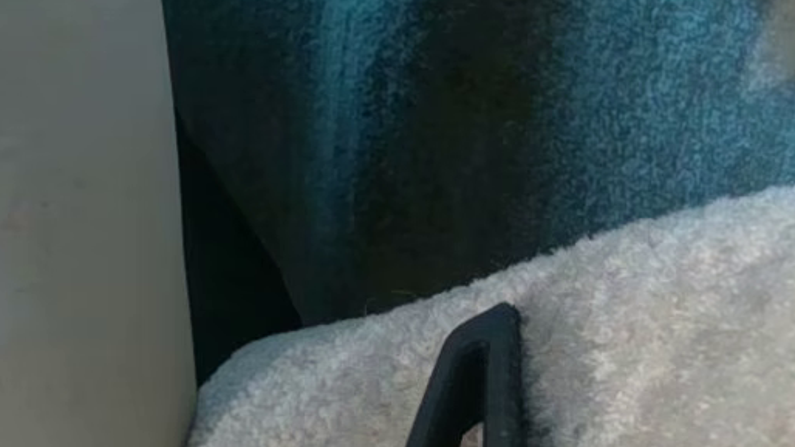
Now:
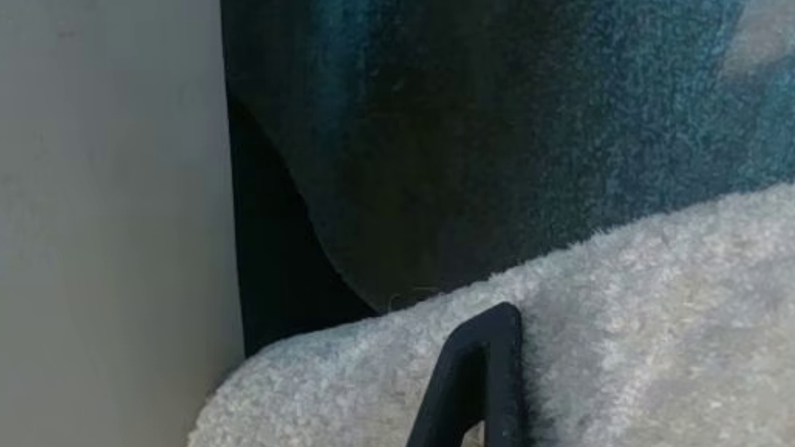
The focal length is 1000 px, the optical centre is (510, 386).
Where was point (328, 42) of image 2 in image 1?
[320, 171]
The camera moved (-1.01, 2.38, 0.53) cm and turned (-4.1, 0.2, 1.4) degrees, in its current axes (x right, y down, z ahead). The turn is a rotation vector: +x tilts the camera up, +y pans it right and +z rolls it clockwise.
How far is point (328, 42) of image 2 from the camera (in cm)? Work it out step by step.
Match in image 1: (320, 171)
Lens distortion: small
With the camera's turn undone = (320, 171) rotated by (4.1, -0.2, -1.4) degrees = (307, 100)
Disparity in y = 100 − 42 = 58 px
Pixels from centre = 100 − 386 = -286 px
Depth = (focal length × move down − pixels from centre × move ahead) / disparity = (1000 × 2.38 − (-286) × 0.53) / 58 = (2380 − (-151.58)) / 58 = 2531.58 / 58 = 43.6 cm
